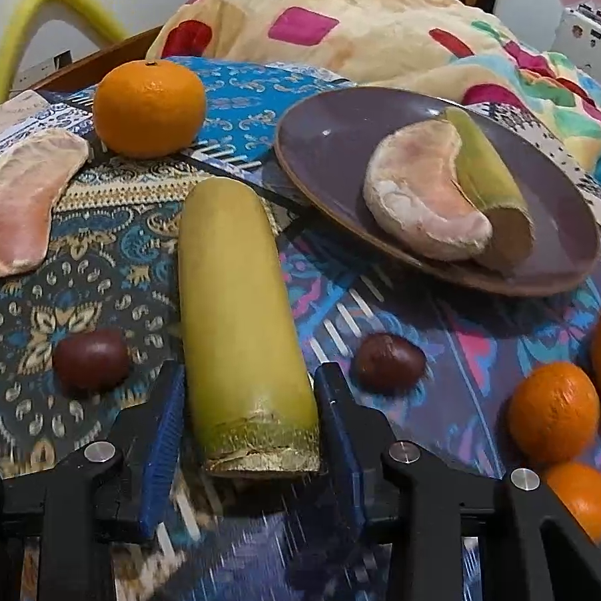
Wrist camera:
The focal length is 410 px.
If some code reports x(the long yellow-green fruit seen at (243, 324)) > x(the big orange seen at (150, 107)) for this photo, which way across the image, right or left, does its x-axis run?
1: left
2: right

2

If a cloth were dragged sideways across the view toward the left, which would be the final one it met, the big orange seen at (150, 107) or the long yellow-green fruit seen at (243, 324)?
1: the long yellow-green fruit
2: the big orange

2

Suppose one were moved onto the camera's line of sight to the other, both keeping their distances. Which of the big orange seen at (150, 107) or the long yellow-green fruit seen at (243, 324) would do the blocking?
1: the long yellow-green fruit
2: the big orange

1

